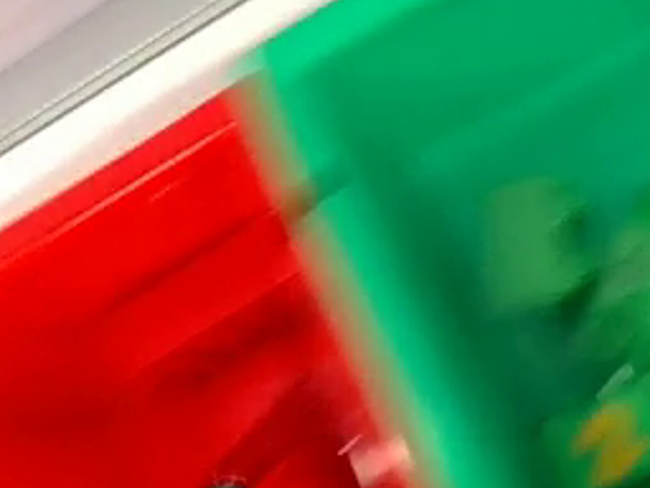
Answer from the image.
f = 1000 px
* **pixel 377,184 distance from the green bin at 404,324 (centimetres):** 4.1
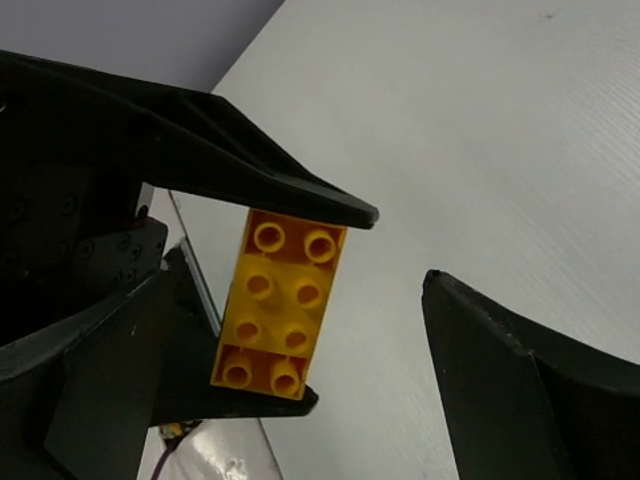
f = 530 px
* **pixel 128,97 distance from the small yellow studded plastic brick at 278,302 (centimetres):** 7.7
